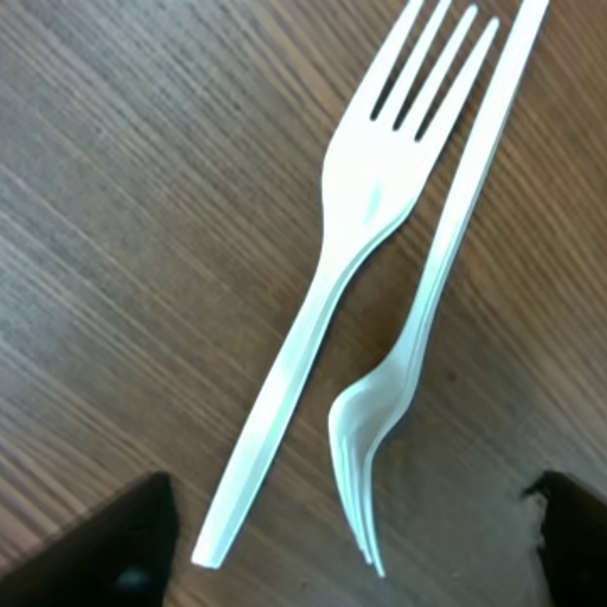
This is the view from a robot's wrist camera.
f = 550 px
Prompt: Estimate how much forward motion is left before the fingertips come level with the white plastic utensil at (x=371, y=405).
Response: Roughly 0.058 m.

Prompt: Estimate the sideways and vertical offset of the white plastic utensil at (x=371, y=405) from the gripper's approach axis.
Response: 0.003 m right; 0.023 m down.

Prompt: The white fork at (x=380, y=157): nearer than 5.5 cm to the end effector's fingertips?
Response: no

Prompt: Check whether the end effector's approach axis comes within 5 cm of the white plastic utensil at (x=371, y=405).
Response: yes

